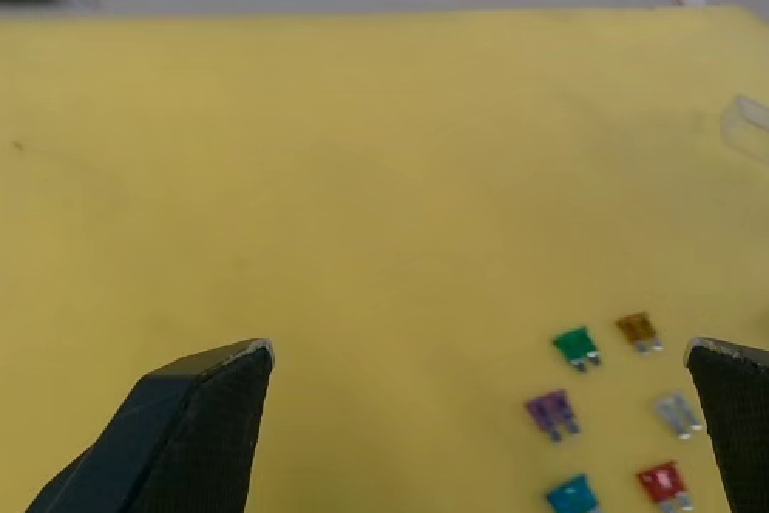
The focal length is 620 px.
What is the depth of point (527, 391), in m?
0.239
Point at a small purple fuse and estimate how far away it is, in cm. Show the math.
Pixel: (552, 413)
Opposite edges: (543, 394), (561, 437)
Span in pixels = sqrt((561 - 543)^2 + (437 - 394)^2) = 47 px
Actual span ≈ 1.8 cm
Depth = focal length * actual span / span in pixels = 620 * 1.8 / 47 = 23.7 cm
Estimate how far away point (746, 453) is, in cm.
8.5
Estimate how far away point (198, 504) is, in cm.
7.1
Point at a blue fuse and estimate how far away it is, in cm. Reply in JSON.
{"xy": [572, 499], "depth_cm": 21.2}
